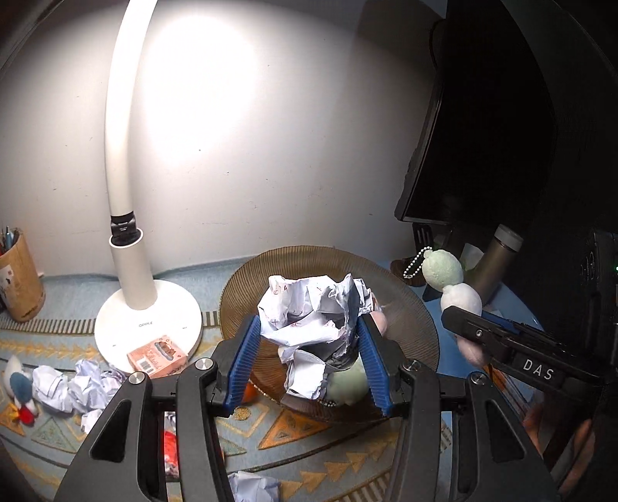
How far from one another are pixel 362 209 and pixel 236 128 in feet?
0.846

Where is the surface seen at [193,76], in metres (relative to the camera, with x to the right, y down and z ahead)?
(-0.134, -0.215, 0.196)

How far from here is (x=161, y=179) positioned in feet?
0.838

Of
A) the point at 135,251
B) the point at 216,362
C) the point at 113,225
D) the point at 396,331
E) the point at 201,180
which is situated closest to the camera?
the point at 216,362

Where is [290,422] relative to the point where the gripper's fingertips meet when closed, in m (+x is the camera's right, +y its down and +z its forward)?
(-0.017, 0.141, 0.078)

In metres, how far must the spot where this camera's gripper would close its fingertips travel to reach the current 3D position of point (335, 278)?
0.256

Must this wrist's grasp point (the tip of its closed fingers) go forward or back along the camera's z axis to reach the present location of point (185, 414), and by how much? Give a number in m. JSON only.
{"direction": "back", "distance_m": 0.081}

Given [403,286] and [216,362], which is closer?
[216,362]

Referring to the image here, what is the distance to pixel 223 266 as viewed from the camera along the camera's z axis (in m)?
0.370

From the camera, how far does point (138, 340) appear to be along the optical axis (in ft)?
0.721

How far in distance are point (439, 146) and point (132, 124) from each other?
0.395m

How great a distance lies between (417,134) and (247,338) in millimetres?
438

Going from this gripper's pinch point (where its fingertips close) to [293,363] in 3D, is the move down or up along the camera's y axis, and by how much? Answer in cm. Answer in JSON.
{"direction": "down", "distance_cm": 2.0}

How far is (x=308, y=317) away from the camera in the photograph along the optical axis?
0.360ft

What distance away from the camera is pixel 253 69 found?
8.62 inches

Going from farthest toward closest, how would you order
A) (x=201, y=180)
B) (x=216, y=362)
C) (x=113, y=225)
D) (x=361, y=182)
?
(x=361, y=182)
(x=201, y=180)
(x=113, y=225)
(x=216, y=362)

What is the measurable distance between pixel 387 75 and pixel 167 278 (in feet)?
1.549

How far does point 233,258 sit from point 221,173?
140 mm

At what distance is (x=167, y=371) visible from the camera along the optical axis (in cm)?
18.5

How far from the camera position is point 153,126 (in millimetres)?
212

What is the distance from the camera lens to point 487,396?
52mm

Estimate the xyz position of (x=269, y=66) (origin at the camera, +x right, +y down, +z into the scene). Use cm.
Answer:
(-4.7, -23.8, 22.3)

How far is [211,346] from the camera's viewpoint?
0.871ft

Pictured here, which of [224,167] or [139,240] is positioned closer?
[139,240]

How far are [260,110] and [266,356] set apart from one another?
12.07 inches

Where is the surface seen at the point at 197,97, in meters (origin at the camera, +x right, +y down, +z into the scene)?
(-0.131, -0.192, 0.215)

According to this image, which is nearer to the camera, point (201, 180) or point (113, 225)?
point (113, 225)
